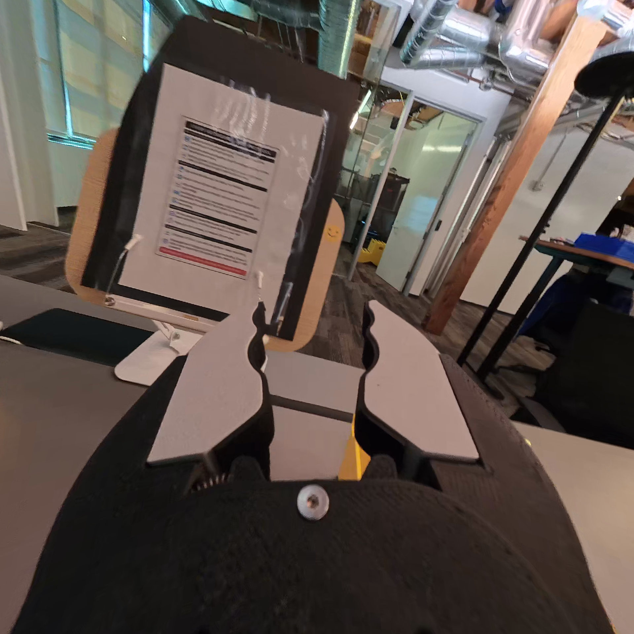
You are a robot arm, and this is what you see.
- farther target (the dark mat seen at (68, 329), the bench seen at (68, 394)): the dark mat
- farther target (pixel (441, 182), pixel (1, 62)): pixel (441, 182)
- farther target (pixel (52, 130), pixel (36, 448)): pixel (52, 130)
- farther target (pixel (485, 334), pixel (66, 226)): pixel (485, 334)
- depth reading for pixel (263, 237): 0.37 m
- direct distance pixel (441, 182)–the bench seen at (68, 394): 4.53 m
- real distance the dark mat seen at (68, 329) to pixel (263, 237): 0.40 m
